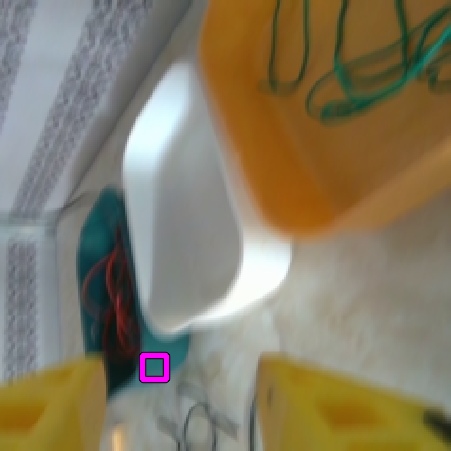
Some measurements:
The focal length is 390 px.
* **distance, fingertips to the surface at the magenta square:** 31.4 cm
